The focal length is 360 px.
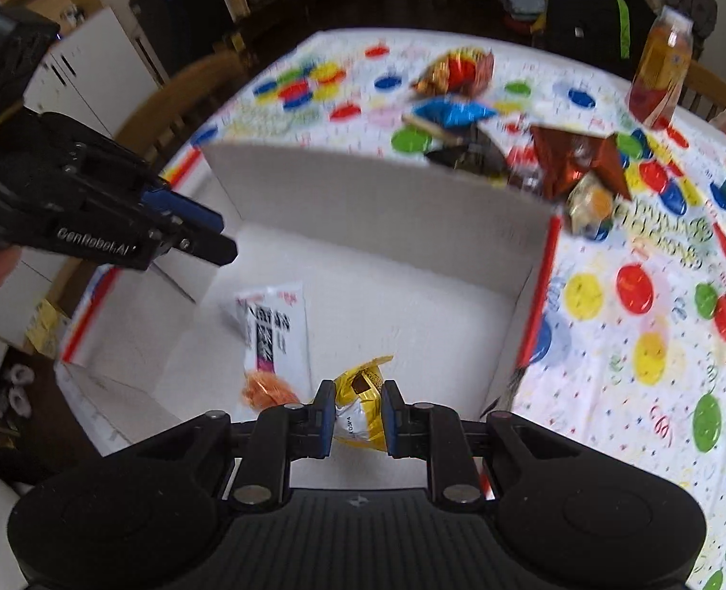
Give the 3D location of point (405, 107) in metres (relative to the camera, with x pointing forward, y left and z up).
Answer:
(0.400, -0.054, 0.234)

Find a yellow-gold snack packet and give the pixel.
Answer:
[362,400]

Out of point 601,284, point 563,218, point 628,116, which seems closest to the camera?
point 601,284

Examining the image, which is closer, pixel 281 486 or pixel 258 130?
pixel 281 486

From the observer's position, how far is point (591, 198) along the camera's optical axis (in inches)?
10.49

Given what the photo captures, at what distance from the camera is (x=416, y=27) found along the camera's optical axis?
6.328 ft

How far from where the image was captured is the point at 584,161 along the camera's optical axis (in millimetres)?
262

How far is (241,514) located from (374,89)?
1.619ft

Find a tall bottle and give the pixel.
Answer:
(657, 66)

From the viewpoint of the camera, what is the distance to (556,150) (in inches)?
11.29

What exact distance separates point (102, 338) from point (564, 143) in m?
0.437

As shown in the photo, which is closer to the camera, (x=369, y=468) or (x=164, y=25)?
(x=369, y=468)

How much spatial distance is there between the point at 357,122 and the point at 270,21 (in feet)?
8.606

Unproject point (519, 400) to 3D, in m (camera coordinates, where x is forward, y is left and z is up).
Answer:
(0.235, -0.114, -0.076)

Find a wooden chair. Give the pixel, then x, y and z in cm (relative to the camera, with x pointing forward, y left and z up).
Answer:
(184, 95), at (56.8, 35.3, 40.1)

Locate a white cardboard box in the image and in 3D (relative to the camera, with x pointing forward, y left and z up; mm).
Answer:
[385,191], at (235, -15, 70)

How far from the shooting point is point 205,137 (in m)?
0.445

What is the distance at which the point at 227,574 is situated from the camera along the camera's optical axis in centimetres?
3.5

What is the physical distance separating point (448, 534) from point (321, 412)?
2.29 inches

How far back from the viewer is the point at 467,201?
0.682 feet

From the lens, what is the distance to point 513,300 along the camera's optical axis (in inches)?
10.58

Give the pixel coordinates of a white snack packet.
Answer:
[275,325]
